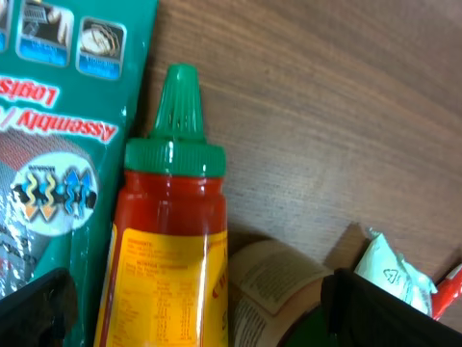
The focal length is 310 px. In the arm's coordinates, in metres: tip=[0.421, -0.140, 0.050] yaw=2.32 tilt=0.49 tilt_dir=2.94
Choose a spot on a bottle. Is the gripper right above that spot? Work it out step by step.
Bottle: pixel (166, 293)
Where the gripper would land: (183, 263)
Gap right in the image ≈ -0.007 m
Gap up in the image ≈ -0.010 m
Image right, in the arm's axes = (cos(yaw), sin(yaw)) = (cos(2.32), sin(2.32)) = (-0.681, 0.732)
Image up, in the arm's axes = (-sin(yaw), cos(yaw)) = (-0.732, -0.681)
Move = gap right * image right + gap up * image up = -0.007 * (-0.681, 0.732) + (-0.010) * (-0.732, -0.681) = (0.012, 0.002) m
New position = tip + move = (0.421, -0.140) + (0.012, 0.002) = (0.433, -0.138) m
Distance to move = sqrt(0.012^2 + 0.002^2) = 0.012 m
Lined up (within 0.02 m)? 0.012 < 0.02, so yes
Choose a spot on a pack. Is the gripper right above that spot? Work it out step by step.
Pack: pixel (20, 68)
Where the gripper would land: (183, 263)
Gap right in the image ≈ -0.048 m
Gap up in the image ≈ 0.065 m
Image right, in the arm's axes = (cos(yaw), sin(yaw)) = (cos(2.32), sin(2.32)) = (-0.681, 0.732)
Image up, in the arm's axes = (-sin(yaw), cos(yaw)) = (-0.732, -0.681)
Move = gap right * image right + gap up * image up = -0.048 * (-0.681, 0.732) + 0.065 * (-0.732, -0.681) = (-0.015, -0.079) m
New position = tip + move = (0.421, -0.140) + (-0.015, -0.079) = (0.406, -0.219) m
Distance to move = sqrt((-0.015)^2 + (-0.079)^2) = 0.080 m
Lined up (within 0.02 m)? 0.080 >= 0.02, so no
